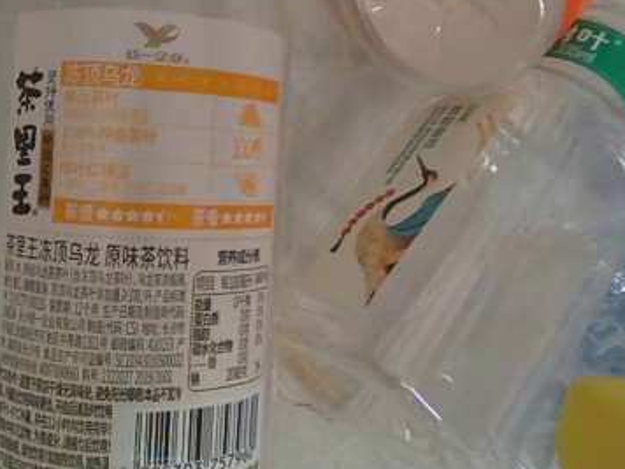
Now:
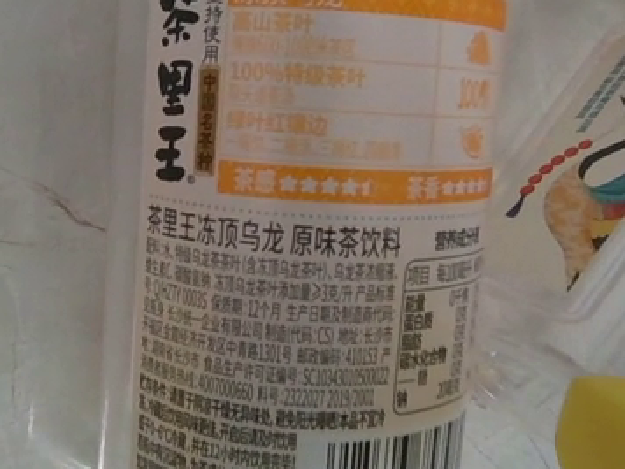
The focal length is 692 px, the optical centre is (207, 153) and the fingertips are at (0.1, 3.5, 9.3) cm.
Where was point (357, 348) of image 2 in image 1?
[157, 338]
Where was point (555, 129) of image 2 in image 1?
[371, 181]
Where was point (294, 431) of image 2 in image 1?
[109, 403]
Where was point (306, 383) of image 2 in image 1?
[118, 365]
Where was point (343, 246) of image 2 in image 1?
[144, 260]
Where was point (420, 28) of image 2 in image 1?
[199, 101]
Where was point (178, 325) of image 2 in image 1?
[25, 325]
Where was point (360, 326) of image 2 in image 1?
[159, 321]
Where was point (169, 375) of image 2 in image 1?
[19, 365]
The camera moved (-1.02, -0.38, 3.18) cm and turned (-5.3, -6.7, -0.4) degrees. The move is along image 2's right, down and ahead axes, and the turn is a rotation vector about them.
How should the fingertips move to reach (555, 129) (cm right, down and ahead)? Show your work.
Match in image 1: (371, 181)
Lens distortion: small
With the camera's turn undone = (371, 181) rotated by (5.3, 6.7, 0.4) degrees = (459, 118)
Parallax in x = 459 − 555 = -96 px
Pixels from centre = 459 − 207 = 252 px
Depth = (focal length × move right − pixels from centre × move ahead) / parallax = (692 × (-1.02) − 252 × 3.18) / (-96) = (-705.84 − 801.36) / (-96) = -1507.2 / (-96) = 15.7 cm
Right of the camera = (x − centre x) × depth / focal length = (555 − 207) × 15.7 / 692 = 7.9 cm
Down from the camera = (y − centre y) × depth / focal length = (129 − 153) × 15.7 / 692 = -0.5 cm
From the fingertips = (right, down, depth) − fingertips = (7.9, -0.5, 15.7) − (0.1, 3.5, 9.3) = (7.8, -4.0, 6.4) cm
Between the fingers? no
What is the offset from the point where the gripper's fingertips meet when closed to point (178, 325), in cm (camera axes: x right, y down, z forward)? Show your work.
Match in image 1: (25, 325)
Lens distortion: small
With the camera's turn undone = (25, 325) rotated by (5.3, 6.7, 0.4) degrees = (111, 254)
Parallax in y = 254 − 325 = -71 px
Pixels from centre = 254 − 153 = 101 px
Depth = (focal length × move down − pixels from centre × move ahead) / parallax = (692 × (-0.38) − 101 × 3.18) / (-71) = (-262.96 − 321.18) / (-71) = -584.14 / (-71) = 8.2 cm
Right of the camera = (x − centre x) × depth / focal length = (178 − 207) × 8.2 / 692 = -0.3 cm
Down from the camera = (y − centre y) × depth / focal length = (325 − 153) × 8.2 / 692 = 2.0 cm
From the fingertips = (right, down, depth) − fingertips = (-0.3, 2.0, 8.2) − (0.1, 3.5, 9.3) = (-0.4, -1.5, -1.1) cm
Between the fingers? maybe
